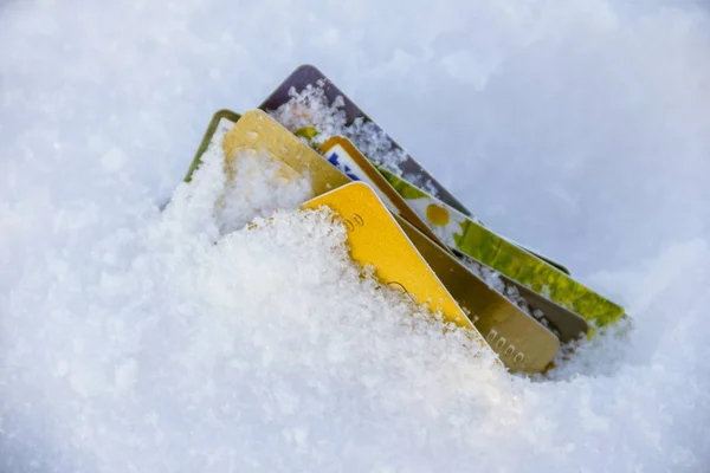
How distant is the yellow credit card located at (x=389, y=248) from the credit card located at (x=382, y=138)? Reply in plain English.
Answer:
It comes to 4 centimetres.
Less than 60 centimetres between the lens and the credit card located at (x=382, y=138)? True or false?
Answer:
true
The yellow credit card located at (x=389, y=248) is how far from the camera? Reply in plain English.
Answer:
The yellow credit card located at (x=389, y=248) sits about 23 centimetres away.
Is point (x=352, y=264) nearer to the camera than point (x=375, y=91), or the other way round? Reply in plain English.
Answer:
Should be point (x=352, y=264).
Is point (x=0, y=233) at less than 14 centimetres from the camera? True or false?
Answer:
false
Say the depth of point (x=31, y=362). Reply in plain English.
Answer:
Depth: 23 centimetres.
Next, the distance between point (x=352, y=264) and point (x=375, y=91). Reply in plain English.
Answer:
Best guess: 7 centimetres.
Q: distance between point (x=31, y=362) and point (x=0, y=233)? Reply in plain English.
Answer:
~3 centimetres
